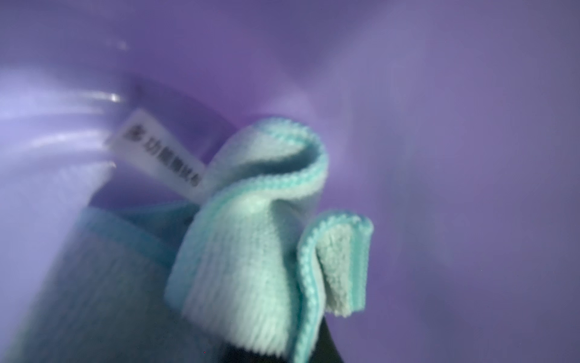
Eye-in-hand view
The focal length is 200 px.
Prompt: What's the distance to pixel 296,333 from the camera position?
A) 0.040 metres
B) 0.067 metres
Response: B

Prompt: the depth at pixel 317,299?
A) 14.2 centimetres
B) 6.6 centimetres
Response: B

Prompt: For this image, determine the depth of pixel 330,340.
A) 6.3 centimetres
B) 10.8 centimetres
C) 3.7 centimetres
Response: A

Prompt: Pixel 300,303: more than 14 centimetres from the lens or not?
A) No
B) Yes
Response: A

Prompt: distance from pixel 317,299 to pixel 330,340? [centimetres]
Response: 1.1 centimetres

